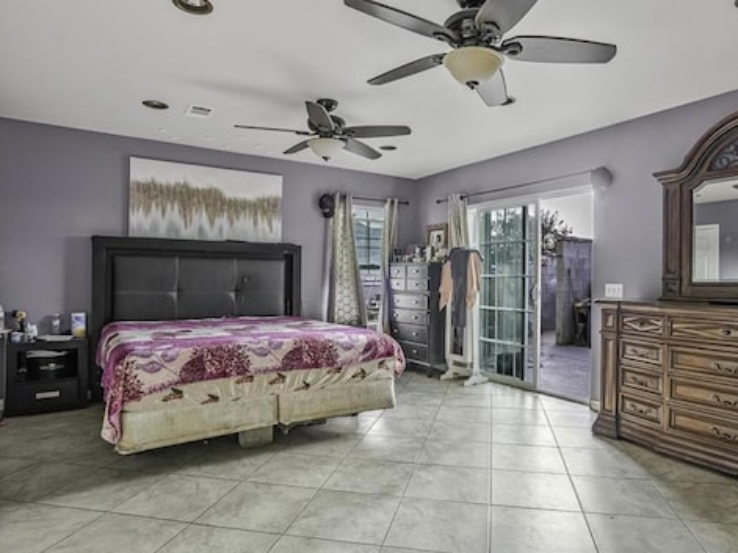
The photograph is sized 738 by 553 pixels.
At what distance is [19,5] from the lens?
8.79ft

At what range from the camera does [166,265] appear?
525 centimetres

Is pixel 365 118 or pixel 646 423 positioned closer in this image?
pixel 646 423

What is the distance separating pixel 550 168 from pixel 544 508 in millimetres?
3480

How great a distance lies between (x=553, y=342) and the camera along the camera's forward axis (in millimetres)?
8566

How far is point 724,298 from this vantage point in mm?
3279

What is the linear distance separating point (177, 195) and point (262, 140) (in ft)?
3.65

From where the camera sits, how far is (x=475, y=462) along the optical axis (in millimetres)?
3163

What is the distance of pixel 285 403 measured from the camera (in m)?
3.50

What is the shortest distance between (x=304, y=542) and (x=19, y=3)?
3.05m

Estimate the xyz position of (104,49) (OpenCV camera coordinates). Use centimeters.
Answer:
(-162, -140, 315)

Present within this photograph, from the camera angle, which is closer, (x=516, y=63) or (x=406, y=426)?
(x=516, y=63)

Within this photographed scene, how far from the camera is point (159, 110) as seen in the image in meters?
4.32

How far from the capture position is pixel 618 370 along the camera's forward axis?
3.55 m

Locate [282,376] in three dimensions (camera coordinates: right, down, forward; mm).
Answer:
(-597, 711, 3482)

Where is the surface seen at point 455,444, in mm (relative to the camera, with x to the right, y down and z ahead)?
(648, 1247, 3527)

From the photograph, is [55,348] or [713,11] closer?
[713,11]

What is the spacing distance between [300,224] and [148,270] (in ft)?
5.79

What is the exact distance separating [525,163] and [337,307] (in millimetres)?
2841

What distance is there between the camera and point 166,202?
534 cm

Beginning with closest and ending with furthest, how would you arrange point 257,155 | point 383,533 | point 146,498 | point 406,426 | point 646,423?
point 383,533 < point 146,498 < point 646,423 < point 406,426 < point 257,155

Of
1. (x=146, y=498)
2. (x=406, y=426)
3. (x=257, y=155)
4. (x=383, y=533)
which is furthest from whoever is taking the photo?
(x=257, y=155)

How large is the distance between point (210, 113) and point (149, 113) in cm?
54
